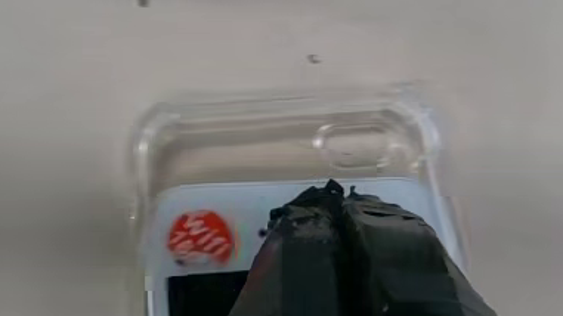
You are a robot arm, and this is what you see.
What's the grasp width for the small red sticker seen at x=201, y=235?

1.1 centimeters

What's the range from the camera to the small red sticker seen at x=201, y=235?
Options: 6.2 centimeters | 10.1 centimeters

10.1 centimeters

